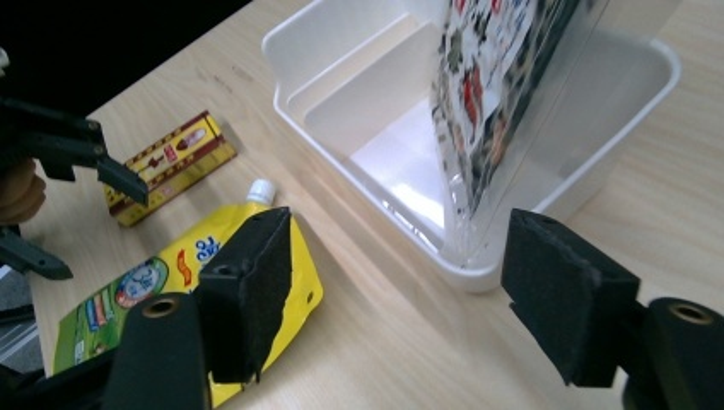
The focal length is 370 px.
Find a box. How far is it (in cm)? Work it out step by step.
Position in the image: (192, 151)
Endpoints: (108, 207), (219, 132)
Span in the image = sqrt((219 - 108)**2 + (207 - 132)**2) = 134 px
Real span ~ 11.8 cm
Depth = focal length * real span / span in the image = 370 * 11.8 / 134 = 32.6 cm
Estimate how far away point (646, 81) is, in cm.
18.4
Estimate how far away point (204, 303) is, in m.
0.07
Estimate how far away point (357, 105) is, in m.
0.28
